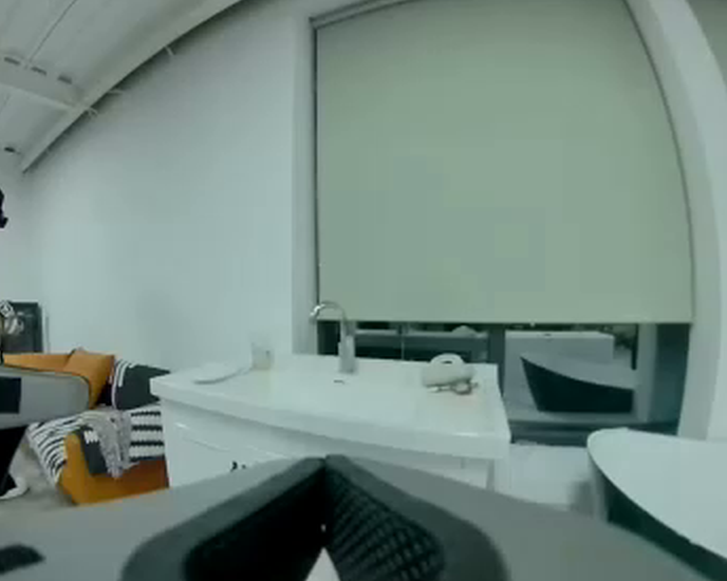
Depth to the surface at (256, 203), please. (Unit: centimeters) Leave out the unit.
134

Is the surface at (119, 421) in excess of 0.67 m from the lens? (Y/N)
Y

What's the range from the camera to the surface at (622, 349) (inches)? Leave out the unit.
115

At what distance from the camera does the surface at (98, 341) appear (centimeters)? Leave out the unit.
181

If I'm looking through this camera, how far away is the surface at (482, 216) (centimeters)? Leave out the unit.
119

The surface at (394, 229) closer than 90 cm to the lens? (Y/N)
N

